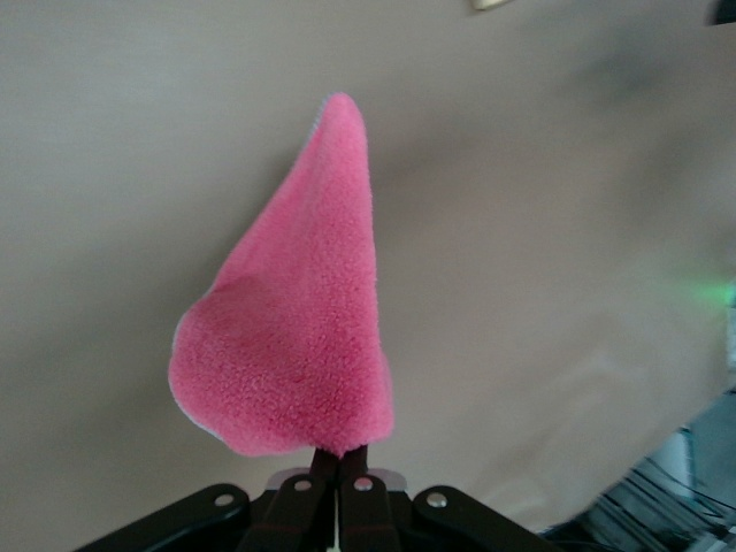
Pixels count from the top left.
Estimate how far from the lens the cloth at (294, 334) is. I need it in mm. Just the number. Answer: 153
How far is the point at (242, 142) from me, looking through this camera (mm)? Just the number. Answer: 443
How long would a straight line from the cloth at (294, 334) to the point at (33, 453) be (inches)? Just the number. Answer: 17.8
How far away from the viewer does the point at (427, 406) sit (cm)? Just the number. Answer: 62.8
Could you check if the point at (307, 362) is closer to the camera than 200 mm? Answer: yep
